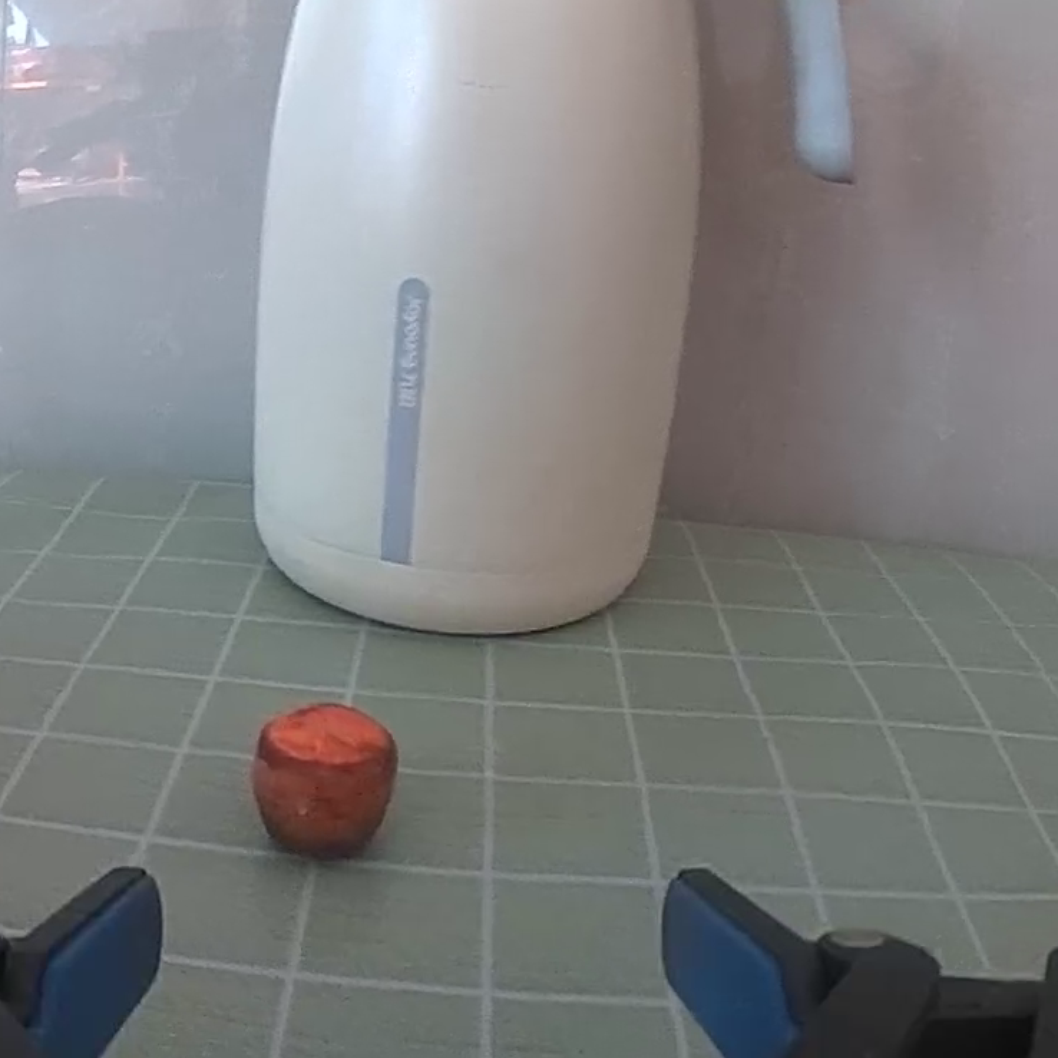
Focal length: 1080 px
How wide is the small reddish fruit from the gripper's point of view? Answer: Approx. 1.1 inches
